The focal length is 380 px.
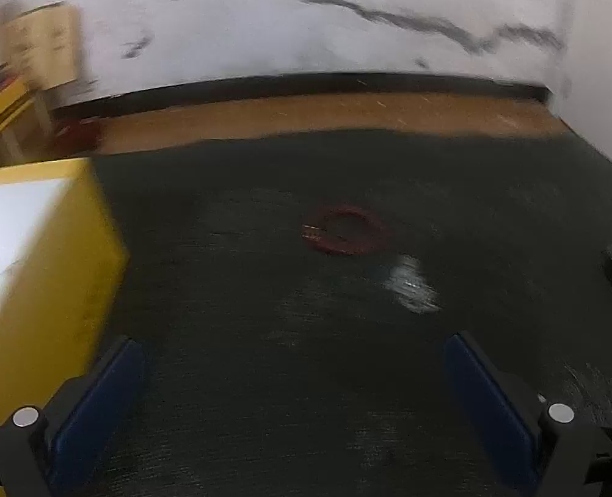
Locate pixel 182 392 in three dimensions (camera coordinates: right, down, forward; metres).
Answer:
(-0.082, 0.098, 0.231)

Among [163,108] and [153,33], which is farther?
[163,108]

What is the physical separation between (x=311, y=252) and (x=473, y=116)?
1431 mm

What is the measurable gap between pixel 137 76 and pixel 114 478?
1.575 meters

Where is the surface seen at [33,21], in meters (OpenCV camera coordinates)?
(-1.029, -0.853, 0.937)

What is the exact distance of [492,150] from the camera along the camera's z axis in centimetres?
43.9

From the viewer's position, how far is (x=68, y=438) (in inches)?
2.43

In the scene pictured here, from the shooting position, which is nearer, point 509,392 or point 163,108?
point 509,392

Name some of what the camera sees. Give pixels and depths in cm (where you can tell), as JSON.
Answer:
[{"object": "red bracelet", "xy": [345, 231]}, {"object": "yellow box", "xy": [87, 250], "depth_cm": 23.8}]

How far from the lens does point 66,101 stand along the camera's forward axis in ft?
4.451

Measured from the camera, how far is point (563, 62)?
1.341 metres

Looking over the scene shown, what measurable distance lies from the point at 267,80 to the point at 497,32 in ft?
3.576

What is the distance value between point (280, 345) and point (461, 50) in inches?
65.52

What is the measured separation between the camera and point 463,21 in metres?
1.311

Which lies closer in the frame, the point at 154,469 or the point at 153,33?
the point at 154,469

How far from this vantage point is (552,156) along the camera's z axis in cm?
43.8

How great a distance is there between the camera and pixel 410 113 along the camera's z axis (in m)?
1.423

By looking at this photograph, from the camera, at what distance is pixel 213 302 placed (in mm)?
282
